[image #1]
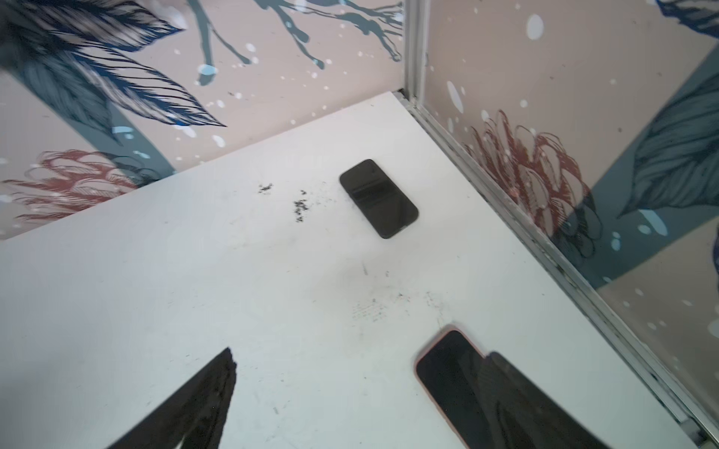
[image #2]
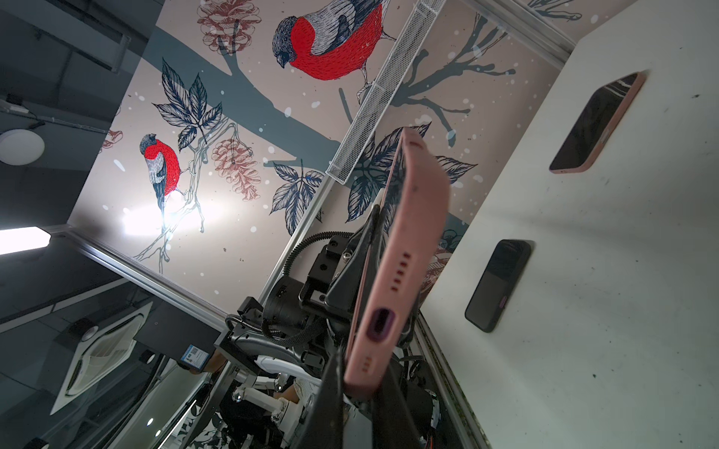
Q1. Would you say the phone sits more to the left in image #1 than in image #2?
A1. yes

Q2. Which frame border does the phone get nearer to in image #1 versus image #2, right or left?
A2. left

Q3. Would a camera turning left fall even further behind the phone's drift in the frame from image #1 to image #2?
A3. yes

